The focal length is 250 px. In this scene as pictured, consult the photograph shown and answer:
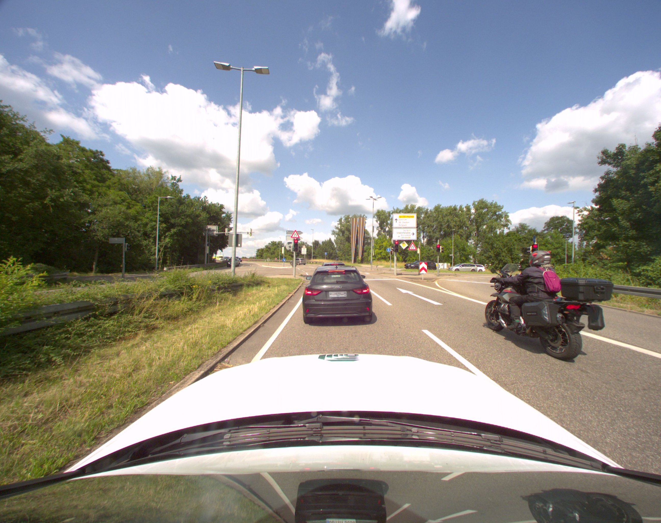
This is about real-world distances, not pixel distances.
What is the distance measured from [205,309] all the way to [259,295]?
3325 mm

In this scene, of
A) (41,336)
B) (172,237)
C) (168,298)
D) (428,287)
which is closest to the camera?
(41,336)

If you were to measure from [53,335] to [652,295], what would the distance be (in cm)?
1486

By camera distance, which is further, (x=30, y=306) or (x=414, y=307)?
(x=414, y=307)

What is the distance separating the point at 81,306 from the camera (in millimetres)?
4029

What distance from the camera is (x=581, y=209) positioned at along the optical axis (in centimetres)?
3270

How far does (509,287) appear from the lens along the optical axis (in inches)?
189

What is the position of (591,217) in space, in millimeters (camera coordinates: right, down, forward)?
(32362, -5238, 31197)

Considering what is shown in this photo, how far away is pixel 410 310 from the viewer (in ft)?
24.2

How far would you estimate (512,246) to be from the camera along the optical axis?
73.4m

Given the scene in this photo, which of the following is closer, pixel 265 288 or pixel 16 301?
pixel 16 301

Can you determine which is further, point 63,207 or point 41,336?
point 63,207

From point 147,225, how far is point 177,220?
12.4 feet

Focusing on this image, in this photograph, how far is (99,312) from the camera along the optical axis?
13.9 ft

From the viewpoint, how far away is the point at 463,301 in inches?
354

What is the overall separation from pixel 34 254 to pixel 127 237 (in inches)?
352

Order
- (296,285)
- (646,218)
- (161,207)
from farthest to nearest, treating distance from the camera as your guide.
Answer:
(161,207) > (646,218) > (296,285)

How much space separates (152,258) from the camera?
1174 inches

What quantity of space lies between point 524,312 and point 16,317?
23.6 ft

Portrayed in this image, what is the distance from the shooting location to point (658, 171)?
15.5 metres

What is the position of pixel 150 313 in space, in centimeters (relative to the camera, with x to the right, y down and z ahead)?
(-369, 106, 496)

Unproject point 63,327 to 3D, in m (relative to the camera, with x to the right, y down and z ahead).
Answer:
(-3.91, 0.95, 3.55)

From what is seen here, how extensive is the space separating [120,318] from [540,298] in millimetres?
7196
